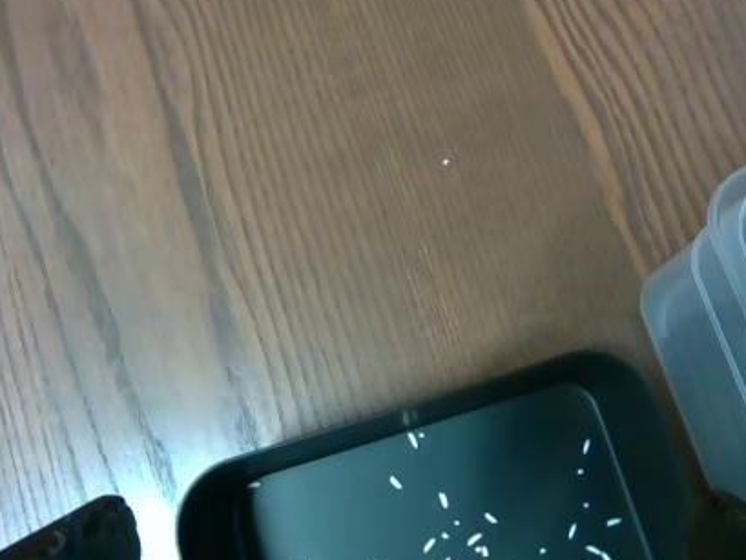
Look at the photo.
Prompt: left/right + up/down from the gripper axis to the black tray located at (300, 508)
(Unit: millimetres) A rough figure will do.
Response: Left by 46 millimeters / down by 115 millimeters

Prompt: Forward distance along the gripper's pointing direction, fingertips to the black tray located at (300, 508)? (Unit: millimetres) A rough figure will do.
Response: 124 millimeters

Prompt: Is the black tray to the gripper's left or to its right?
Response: Left

